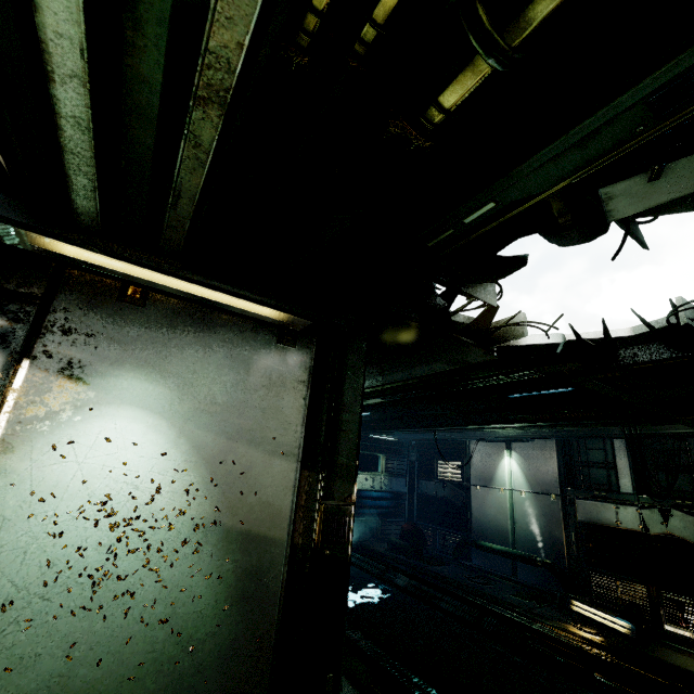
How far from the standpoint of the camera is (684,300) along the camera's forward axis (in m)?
3.06

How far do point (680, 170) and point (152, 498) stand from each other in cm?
299

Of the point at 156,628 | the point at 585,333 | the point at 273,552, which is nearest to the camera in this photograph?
the point at 156,628

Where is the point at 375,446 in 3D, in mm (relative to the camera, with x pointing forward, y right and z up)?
(15789, 1308, -4515)

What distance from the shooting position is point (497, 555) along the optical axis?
453 inches

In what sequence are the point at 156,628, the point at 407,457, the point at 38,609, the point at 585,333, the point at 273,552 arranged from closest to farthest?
the point at 38,609, the point at 156,628, the point at 273,552, the point at 585,333, the point at 407,457

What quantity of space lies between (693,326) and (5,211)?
189 inches

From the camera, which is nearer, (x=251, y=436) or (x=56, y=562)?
(x=56, y=562)

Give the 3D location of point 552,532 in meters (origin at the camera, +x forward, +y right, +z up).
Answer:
(10.67, 6.32, -5.72)

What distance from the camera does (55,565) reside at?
164cm

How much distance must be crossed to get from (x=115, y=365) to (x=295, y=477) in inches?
51.0

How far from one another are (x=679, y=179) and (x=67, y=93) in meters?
2.43

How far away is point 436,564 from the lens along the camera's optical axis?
11.9m

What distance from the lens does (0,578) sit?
1538mm

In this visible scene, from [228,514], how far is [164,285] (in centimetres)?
144

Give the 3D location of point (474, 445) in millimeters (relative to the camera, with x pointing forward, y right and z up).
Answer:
(12633, 4639, -3573)

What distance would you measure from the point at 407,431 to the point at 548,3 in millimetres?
12872

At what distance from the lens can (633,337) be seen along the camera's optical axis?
3.74m

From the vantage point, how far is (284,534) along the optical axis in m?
2.23

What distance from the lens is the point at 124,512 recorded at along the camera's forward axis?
182 centimetres

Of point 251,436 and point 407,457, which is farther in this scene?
point 407,457

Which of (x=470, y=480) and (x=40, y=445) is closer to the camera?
(x=40, y=445)

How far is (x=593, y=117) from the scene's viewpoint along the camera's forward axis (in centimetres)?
139
